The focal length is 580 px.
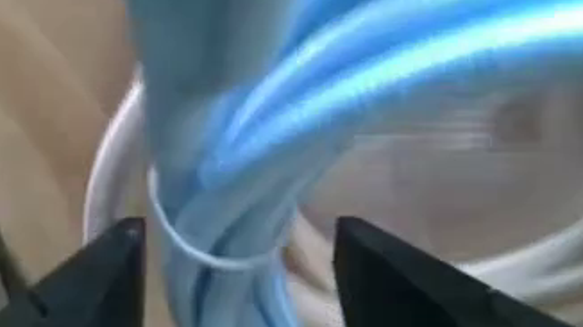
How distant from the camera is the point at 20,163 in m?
0.176

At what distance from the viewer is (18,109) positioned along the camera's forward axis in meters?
0.167

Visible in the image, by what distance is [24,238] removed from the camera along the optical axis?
18.9cm

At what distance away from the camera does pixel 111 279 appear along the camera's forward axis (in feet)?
0.247

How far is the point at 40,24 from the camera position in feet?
0.513

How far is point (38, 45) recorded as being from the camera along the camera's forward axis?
0.159 meters

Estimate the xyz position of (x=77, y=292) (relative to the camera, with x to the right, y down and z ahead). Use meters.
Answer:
(-0.027, 0.016, 0.071)

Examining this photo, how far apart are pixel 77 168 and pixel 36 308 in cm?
11.9

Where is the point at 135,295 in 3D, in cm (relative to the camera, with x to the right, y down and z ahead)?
(-2.4, 2.1, 8.8)

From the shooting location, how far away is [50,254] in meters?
0.192

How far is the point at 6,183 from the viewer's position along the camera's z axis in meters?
0.179

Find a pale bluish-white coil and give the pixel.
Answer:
(226, 158)
